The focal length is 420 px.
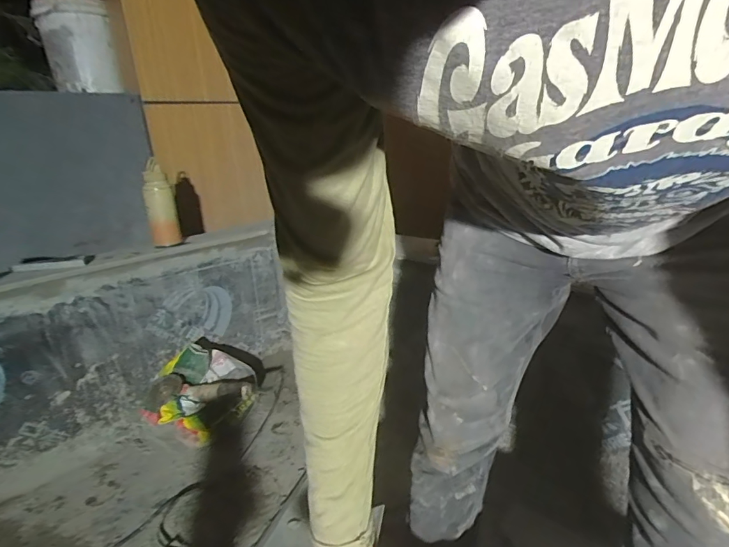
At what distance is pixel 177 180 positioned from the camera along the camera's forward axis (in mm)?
1795

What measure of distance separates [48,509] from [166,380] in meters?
0.425

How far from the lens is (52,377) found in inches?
50.42

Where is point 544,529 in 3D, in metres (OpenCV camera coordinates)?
(0.401, 0.570, 0.947)

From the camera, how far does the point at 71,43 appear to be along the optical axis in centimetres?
159.0

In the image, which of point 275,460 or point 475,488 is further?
point 275,460

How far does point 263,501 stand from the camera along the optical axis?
1.111 meters

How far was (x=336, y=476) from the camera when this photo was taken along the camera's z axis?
38.7cm

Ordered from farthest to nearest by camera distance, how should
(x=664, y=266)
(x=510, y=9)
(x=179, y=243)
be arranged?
1. (x=179, y=243)
2. (x=664, y=266)
3. (x=510, y=9)

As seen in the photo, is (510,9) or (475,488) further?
(475,488)

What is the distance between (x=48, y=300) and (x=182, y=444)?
0.586m

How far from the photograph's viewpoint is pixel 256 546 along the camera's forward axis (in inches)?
37.97

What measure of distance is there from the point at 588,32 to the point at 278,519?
1139mm

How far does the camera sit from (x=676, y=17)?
0.438 feet

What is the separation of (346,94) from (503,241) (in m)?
0.327

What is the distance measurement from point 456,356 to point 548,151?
15.96 inches

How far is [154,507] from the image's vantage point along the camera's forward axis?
3.697 ft

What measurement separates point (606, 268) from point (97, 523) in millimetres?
1322

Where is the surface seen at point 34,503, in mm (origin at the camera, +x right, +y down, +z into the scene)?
(-919, 639, 1183)

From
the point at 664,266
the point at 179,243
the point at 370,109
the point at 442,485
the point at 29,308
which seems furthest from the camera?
the point at 179,243

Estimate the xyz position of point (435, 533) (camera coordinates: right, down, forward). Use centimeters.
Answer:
(10.6, 38.8, 63.4)

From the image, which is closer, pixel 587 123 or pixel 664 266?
pixel 587 123

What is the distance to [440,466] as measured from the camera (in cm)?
58.9
